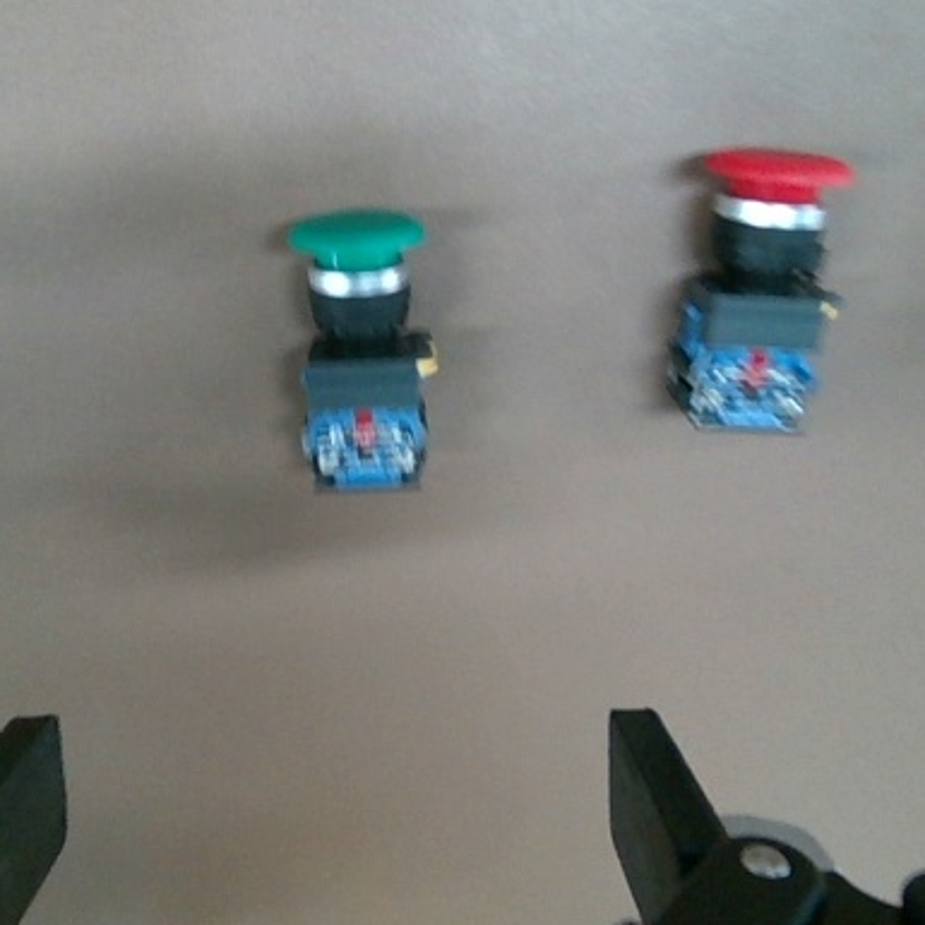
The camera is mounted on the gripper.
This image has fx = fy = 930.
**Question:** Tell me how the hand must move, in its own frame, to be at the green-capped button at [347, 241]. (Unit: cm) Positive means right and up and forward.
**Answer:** -0.2, 8.9, 9.6

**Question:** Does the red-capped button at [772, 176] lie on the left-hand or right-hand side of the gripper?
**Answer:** right

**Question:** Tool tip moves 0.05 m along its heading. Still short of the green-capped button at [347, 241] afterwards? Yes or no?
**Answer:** Yes

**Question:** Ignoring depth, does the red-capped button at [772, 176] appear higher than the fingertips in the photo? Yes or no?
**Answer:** Yes

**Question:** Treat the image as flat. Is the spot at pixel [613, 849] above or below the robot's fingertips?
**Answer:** Below

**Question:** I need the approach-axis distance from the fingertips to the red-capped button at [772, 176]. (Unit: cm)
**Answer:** 9.2

